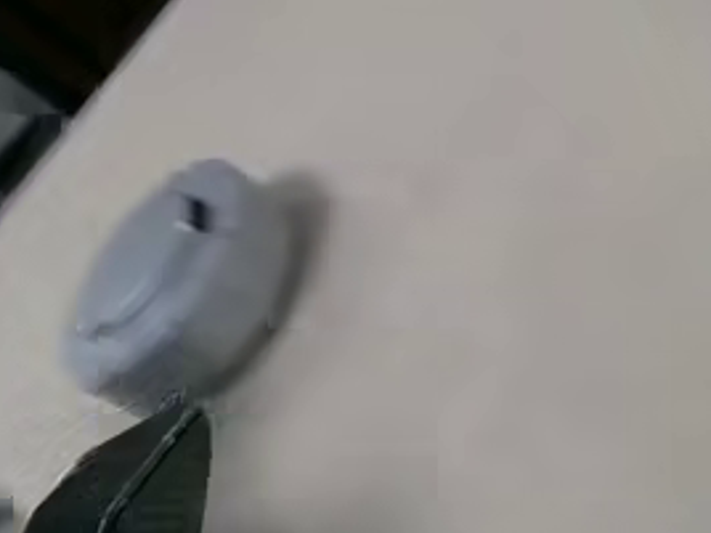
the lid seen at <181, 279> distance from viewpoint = 33.4 centimetres.
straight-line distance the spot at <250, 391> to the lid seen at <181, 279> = 4.5 centimetres.
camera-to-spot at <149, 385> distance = 34.3 centimetres.
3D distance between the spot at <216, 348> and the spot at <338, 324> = 5.1 centimetres.
